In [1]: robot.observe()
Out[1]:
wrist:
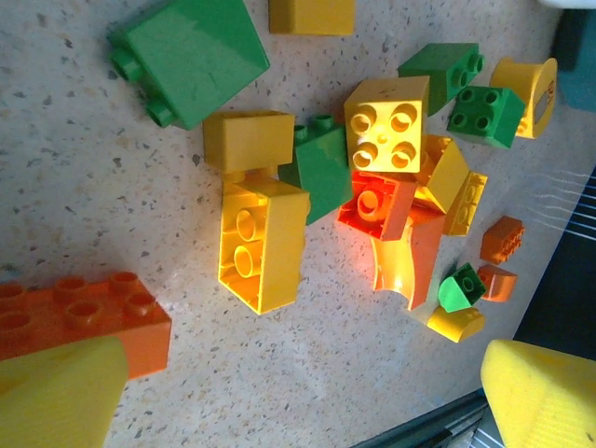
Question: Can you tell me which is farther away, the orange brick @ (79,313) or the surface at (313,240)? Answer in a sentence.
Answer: Between the orange brick @ (79,313) and the surface at (313,240), the more distant from the lens is the surface at (313,240).

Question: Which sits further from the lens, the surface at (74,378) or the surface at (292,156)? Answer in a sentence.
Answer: As for the surface at (292,156) and the surface at (74,378), the farther away is the surface at (292,156).

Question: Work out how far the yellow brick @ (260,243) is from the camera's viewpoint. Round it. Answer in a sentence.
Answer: Seen from the camera, the yellow brick @ (260,243) lies at a depth of 14 centimeters.

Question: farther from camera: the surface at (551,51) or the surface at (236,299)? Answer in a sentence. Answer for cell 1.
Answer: Of the surface at (551,51) and the surface at (236,299), the one farther from the camera is the surface at (551,51).

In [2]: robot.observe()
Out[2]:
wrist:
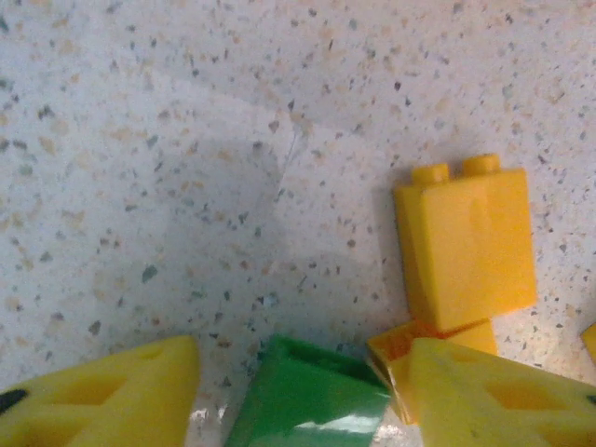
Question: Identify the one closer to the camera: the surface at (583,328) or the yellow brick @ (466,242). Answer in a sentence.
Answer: In the comparison between the surface at (583,328) and the yellow brick @ (466,242), the closer to the camera is the yellow brick @ (466,242).

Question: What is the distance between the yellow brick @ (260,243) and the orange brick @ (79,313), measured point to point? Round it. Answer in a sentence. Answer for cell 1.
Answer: distance from the yellow brick @ (260,243) to the orange brick @ (79,313) is roughly 6 centimeters

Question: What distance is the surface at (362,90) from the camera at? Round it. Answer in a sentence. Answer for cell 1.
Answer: The camera sees the surface at (362,90) at a depth of 16 centimeters.

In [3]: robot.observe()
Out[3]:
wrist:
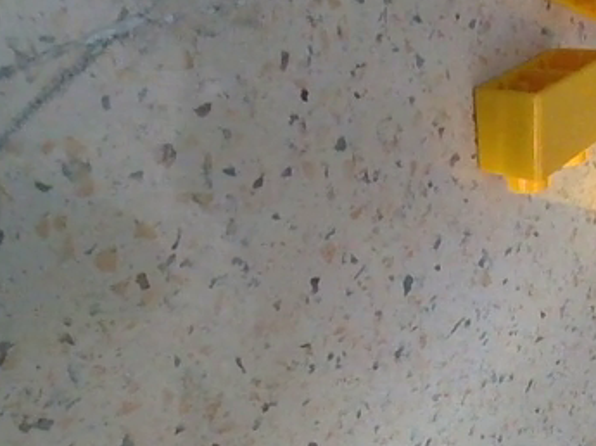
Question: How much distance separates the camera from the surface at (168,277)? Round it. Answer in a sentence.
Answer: Along the camera's viewing axis, the surface at (168,277) is 11 centimeters out.

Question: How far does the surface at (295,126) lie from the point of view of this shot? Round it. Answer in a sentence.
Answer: Relative to the camera, the surface at (295,126) sits at a depth of 12 centimeters.

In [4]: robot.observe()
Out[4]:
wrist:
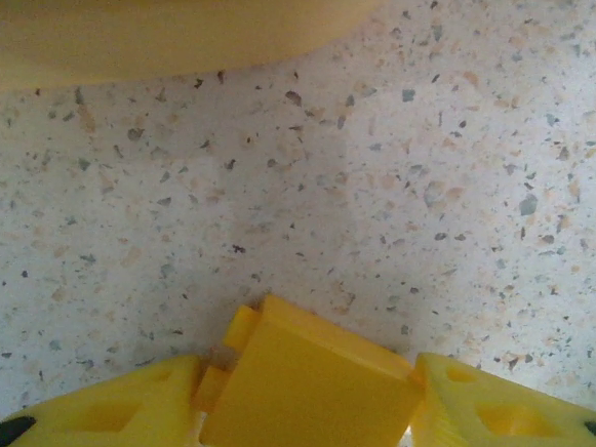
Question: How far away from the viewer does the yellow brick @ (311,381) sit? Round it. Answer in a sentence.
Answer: The distance between the lens and the yellow brick @ (311,381) is 8 centimeters.

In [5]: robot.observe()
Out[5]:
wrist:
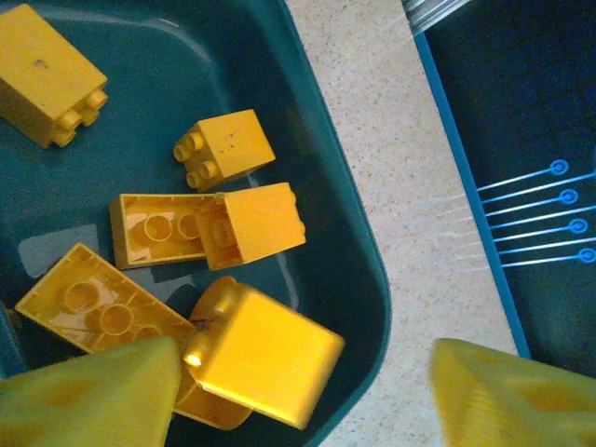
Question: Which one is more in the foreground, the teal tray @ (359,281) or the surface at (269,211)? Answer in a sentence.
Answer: From the camera's viewpoint, the closer of the teal tray @ (359,281) and the surface at (269,211) is the surface at (269,211).

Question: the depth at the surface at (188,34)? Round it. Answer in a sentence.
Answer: Judging by eye, the surface at (188,34) is 22 centimeters from the camera.

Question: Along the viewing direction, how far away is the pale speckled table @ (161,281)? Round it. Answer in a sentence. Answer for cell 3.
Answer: The estimated depth of the pale speckled table @ (161,281) from the camera is 10 centimeters.

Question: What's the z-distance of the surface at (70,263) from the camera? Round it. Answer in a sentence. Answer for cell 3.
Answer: Looking through the camera, the surface at (70,263) is about 9 centimeters away.

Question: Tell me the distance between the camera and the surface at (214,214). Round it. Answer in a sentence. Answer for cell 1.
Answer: The distance from the camera to the surface at (214,214) is 15 centimeters.

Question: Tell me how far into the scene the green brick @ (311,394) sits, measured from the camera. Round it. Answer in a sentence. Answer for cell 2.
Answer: The camera sees the green brick @ (311,394) at a depth of 9 centimeters.

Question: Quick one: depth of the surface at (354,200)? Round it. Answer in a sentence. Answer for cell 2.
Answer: The picture puts the surface at (354,200) at a depth of 10 centimeters.

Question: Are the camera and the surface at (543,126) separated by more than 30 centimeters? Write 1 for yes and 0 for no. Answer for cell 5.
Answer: 1

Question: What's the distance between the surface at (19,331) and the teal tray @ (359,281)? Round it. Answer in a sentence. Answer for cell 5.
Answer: From the surface at (19,331) to the teal tray @ (359,281) it is 16 centimeters.

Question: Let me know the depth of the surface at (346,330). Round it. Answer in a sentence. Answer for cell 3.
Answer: The picture puts the surface at (346,330) at a depth of 14 centimeters.

